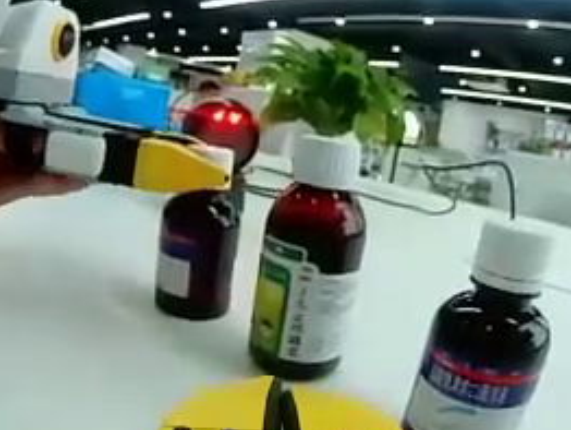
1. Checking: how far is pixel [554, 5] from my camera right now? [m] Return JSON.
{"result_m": 3.751}
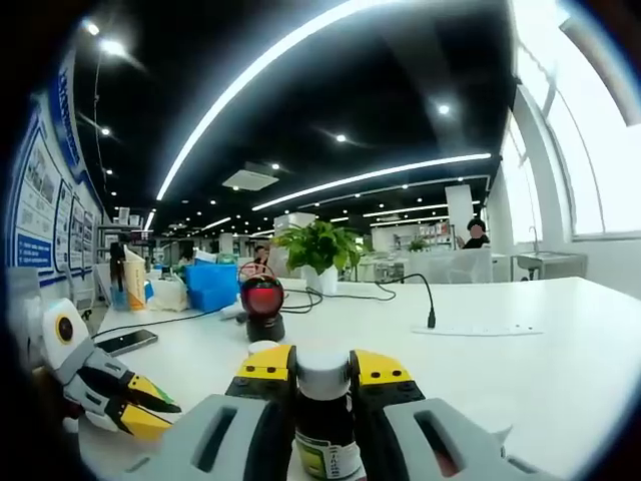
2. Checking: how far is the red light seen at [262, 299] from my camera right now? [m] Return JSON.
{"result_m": 0.384}
